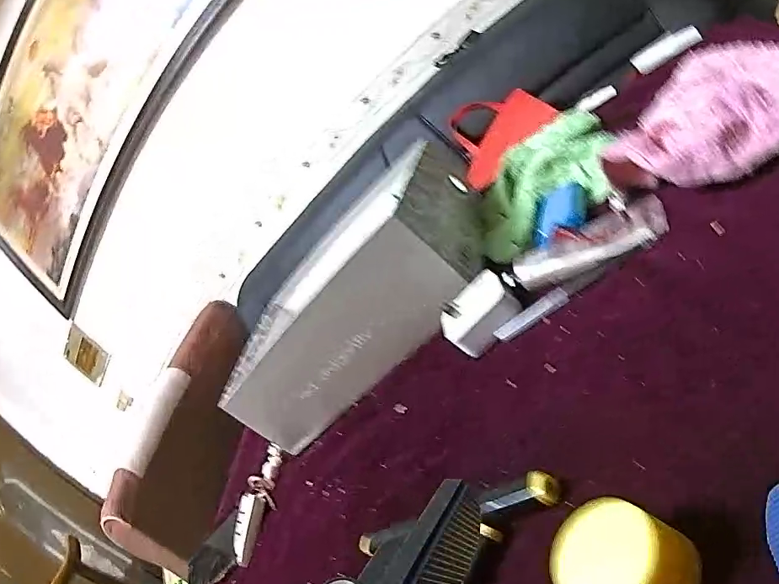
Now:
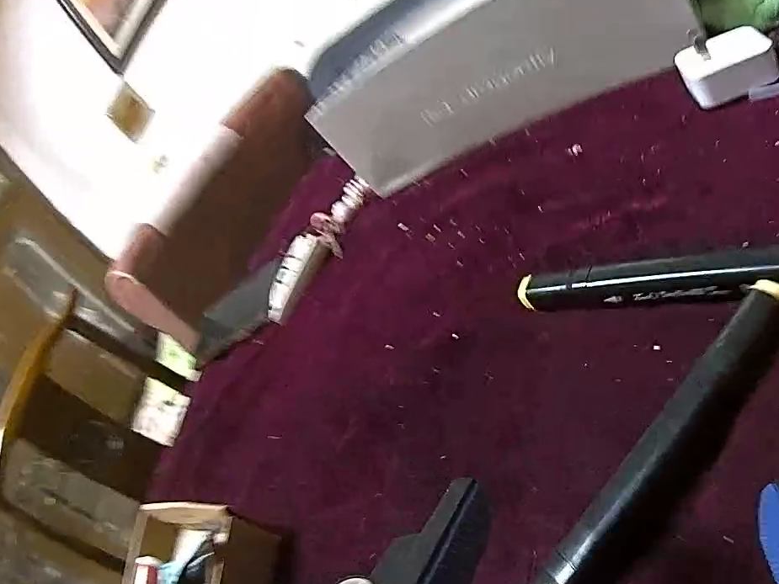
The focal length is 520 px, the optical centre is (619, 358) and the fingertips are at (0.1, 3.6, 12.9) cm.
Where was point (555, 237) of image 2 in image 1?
[390, 490]
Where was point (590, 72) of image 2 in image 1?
[403, 335]
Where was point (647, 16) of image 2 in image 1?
[420, 287]
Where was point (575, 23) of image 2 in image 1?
[376, 303]
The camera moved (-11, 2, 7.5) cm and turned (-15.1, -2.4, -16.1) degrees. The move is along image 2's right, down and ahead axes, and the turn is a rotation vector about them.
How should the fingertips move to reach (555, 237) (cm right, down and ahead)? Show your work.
Same point in image 1: (390, 490)
Lens distortion: too large to triangulate
Depth ≈ 24.2 cm
Right of the camera = (x - centre x) × depth / focal length = (555 - 619) × 24.2 / 520 = -3.0 cm
Down from the camera = (y - centre y) × depth / focal length = (237 - 358) × 24.2 / 520 = -5.6 cm
Offset = (right, down, depth) - fingertips = (-3.0, -5.6, 24.2) - (0.1, 3.6, 12.9) = (-3.1, -9.2, 11.3) cm
If I closed now, would that point be between the fingertips? no
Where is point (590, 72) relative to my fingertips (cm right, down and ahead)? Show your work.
Same point in image 1: (403, 335)
Lens distortion: too large to triangulate
Depth ≈ 28.6 cm
Right of the camera ≈ -1.8 cm
Down from the camera ≈ -17.6 cm
Offset = (right, down, depth) - fingertips = (-1.8, -17.6, 28.6) - (0.1, 3.6, 12.9) = (-1.9, -21.2, 15.7) cm
If I closed now, would that point be between the fingertips? no
